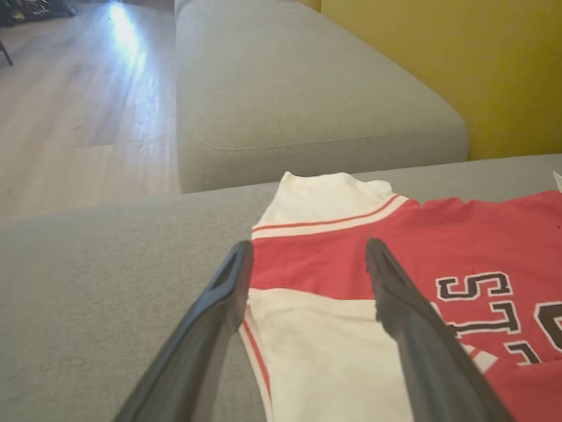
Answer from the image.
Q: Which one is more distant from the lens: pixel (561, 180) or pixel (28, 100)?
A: That would be pixel (28, 100).
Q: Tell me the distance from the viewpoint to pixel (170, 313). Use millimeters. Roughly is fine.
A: The camera is 210 mm from pixel (170, 313).
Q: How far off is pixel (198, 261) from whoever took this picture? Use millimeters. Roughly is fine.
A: Around 245 mm.
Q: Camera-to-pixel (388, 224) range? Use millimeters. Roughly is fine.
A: It's 262 mm away.
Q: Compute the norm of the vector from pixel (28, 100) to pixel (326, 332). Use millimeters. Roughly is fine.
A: approx 1663 mm
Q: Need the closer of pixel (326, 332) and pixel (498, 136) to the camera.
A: Pixel (326, 332) is closer to the camera.
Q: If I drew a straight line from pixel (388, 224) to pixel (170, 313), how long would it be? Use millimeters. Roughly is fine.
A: It's about 198 mm.
